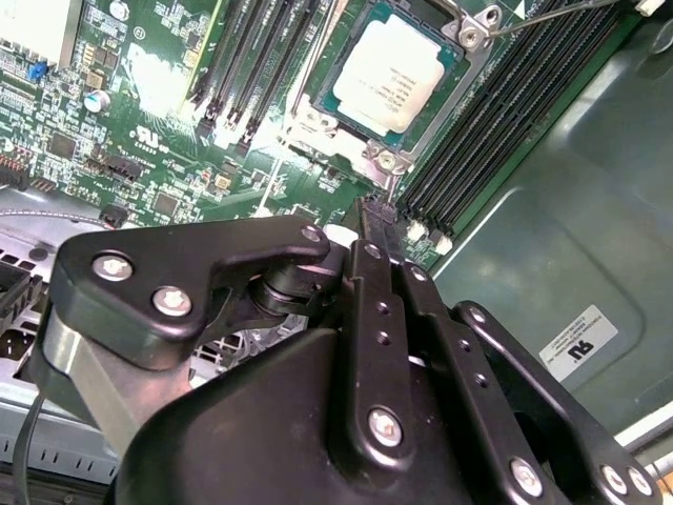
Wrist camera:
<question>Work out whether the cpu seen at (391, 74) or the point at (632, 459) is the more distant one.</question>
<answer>the cpu seen at (391, 74)</answer>
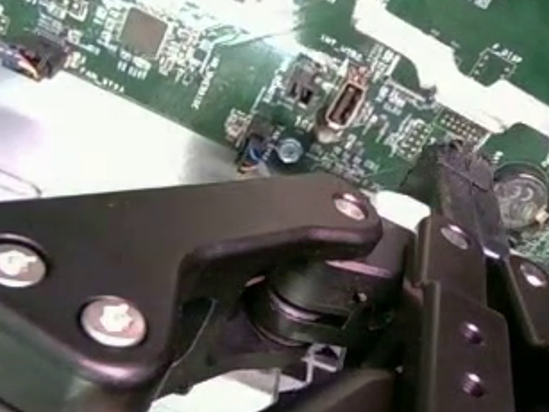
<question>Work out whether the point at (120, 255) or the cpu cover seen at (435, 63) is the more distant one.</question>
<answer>the cpu cover seen at (435, 63)</answer>
